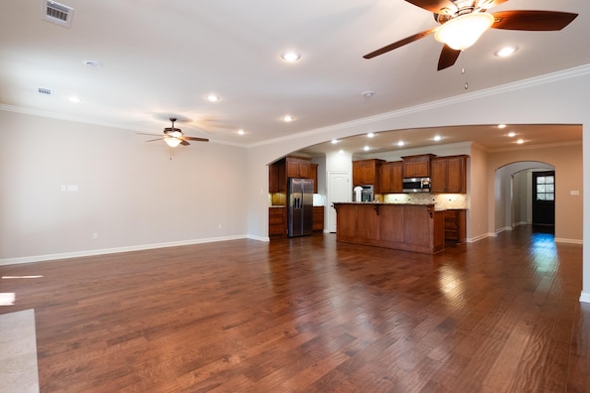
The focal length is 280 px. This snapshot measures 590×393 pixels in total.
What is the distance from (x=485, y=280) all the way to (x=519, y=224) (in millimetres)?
11075

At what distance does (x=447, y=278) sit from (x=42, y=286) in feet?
18.6

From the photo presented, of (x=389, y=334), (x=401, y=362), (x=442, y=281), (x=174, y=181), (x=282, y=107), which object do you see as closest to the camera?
(x=401, y=362)

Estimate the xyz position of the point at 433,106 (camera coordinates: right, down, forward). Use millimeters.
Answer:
(2220, -1443, 4608)

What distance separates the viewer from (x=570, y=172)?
26.0ft

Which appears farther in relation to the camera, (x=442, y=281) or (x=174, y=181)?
(x=174, y=181)

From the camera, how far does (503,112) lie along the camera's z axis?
3988 mm

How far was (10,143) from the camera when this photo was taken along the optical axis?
15.8 feet

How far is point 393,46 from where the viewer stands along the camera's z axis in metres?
2.19

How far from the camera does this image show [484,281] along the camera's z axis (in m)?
4.09

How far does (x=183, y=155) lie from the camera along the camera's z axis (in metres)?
6.95

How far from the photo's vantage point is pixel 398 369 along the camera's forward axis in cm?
196

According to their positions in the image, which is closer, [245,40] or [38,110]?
[245,40]

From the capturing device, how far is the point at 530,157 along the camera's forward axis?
848 centimetres

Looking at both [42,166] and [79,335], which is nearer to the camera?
[79,335]

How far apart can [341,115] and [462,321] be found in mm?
3810

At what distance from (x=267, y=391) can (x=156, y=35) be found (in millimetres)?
3120

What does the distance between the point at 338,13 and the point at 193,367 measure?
2.98 meters

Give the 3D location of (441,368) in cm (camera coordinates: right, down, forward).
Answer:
(101, 120, 198)

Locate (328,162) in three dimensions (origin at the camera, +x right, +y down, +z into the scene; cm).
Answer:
(111, -116, 959)

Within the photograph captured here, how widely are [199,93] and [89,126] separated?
311cm

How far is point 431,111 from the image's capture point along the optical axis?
4.66 metres

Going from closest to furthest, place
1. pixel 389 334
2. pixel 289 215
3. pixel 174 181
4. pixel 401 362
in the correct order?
pixel 401 362
pixel 389 334
pixel 174 181
pixel 289 215
